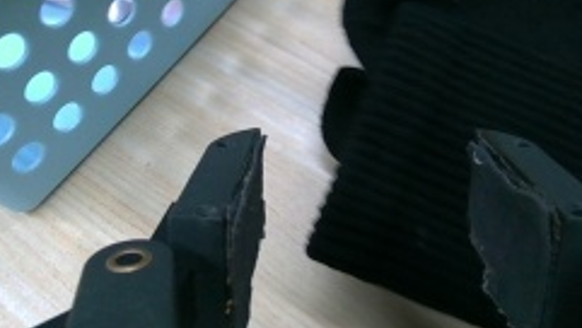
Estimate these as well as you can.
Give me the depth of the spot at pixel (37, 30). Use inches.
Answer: Approximately 5.0 inches.
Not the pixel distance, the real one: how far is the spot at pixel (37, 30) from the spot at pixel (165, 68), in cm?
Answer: roughly 5.5 centimeters
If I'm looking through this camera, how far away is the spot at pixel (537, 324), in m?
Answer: 0.074 meters from the camera.
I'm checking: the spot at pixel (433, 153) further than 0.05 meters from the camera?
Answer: yes
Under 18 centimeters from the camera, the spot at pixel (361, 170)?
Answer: yes
